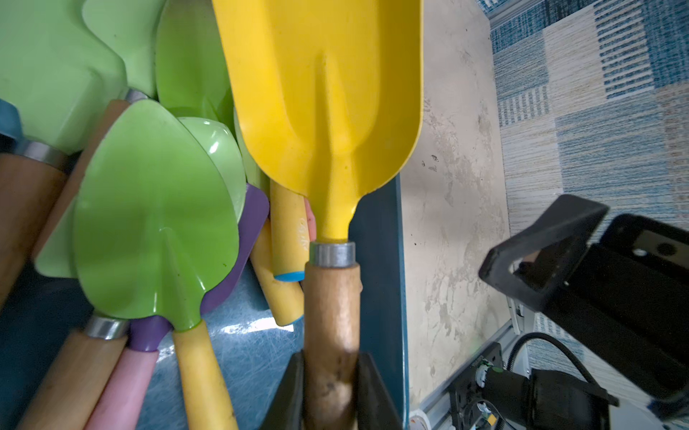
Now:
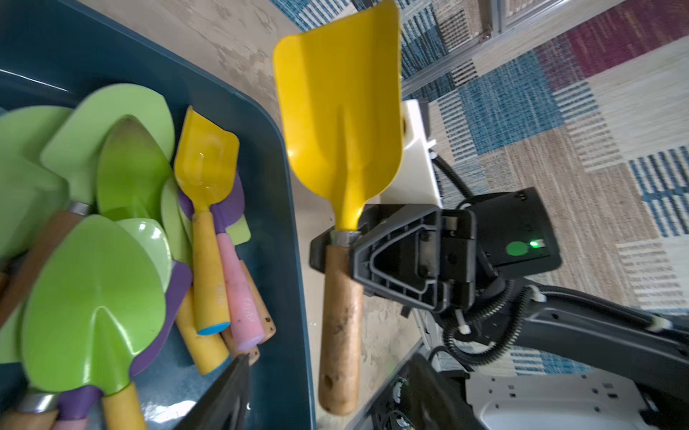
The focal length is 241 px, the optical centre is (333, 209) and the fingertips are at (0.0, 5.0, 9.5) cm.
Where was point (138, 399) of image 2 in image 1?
[211, 338]
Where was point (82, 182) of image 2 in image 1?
[139, 63]
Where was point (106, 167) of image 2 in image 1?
[165, 46]
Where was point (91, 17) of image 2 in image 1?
out of view
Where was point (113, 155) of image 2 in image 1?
[174, 29]
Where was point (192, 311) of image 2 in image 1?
[269, 251]
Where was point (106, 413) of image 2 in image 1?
[178, 350]
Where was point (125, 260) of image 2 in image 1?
[190, 172]
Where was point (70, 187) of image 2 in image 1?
[127, 69]
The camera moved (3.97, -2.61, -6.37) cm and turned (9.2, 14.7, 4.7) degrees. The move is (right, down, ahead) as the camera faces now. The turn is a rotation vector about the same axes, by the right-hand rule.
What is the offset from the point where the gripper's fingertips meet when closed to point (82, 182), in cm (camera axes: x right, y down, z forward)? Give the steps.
Match in image 1: (139, 63)
Lens distortion: small
With the camera's turn undone = (139, 63) rotated by (-9.2, -14.7, -4.7) degrees = (21, 100)
Shift in y = 100 − 182 = -82 px
Pixels from centre = 100 − 209 = -109 px
Depth = (focal length × move down − pixels from centre × move ahead) / shift = (241 × (-2.61) − (-109) × (-6.37)) / (-82) = (-629.01 − 694.33) / (-82) = -1323.34 / (-82) = 16.1 cm
Right of the camera ≈ -16.9 cm
Down from the camera ≈ -1.7 cm
Offset = (right, down, depth) − fingertips = (-16.9, -1.7, 16.1) − (0.0, 5.0, 9.5) = (-16.9, -6.7, 6.6) cm
Between the fingers? no
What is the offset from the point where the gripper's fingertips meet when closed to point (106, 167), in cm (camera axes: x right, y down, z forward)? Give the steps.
Match in image 1: (165, 46)
Lens distortion: small
With the camera's turn undone = (165, 46) rotated by (-9.2, -14.7, -4.7) degrees = (61, 84)
Shift in y = 84 − 167 = -83 px
Pixels from centre = 84 − 209 = -125 px
Depth = (focal length × move down − pixels from centre × move ahead) / shift = (241 × (-2.61) − (-125) × (-6.37)) / (-83) = (-629.01 − 796.25) / (-83) = -1425.26 / (-83) = 17.2 cm
Right of the camera ≈ -16.3 cm
Down from the camera ≈ -2.7 cm
Offset = (right, down, depth) − fingertips = (-16.3, -2.7, 17.2) − (0.0, 5.0, 9.5) = (-16.3, -7.7, 7.7) cm
Between the fingers? no
